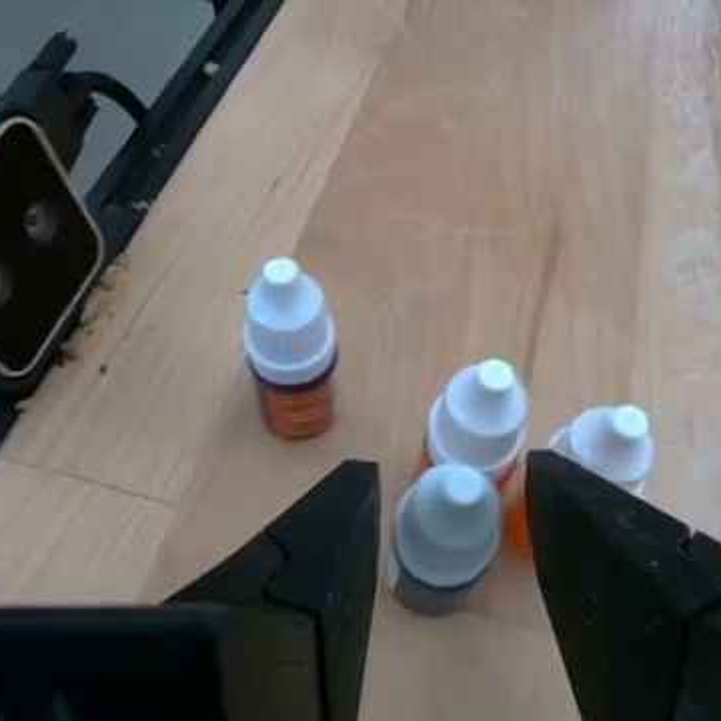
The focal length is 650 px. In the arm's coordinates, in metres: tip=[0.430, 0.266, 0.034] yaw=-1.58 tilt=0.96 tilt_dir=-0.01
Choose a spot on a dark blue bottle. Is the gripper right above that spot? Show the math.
Dark blue bottle: at (445, 531)
Where the gripper would land: (453, 475)
Error right in the picture: about -0.003 m
Error up in the picture: about -0.012 m
Picture right, in the arm's axes = (cos(yaw), sin(yaw)) = (cos(-1.58), sin(-1.58)) = (-0.009, -1.000)
Picture up, in the arm's axes = (-sin(yaw), cos(yaw)) = (1.000, -0.009)
Move = error right * picture right + error up * picture up = -0.003 * (-0.009, -1.000) + (-0.012) * (1.000, -0.009) = (-0.012, 0.003) m
Goal = tip + move = (0.430, 0.266) + (-0.012, 0.003) = (0.418, 0.269) m
Length of the move = sqrt((-0.012)^2 + 0.003^2) = 0.012 m
Lined up (within 0.02 m)? 0.012 < 0.02, so yes
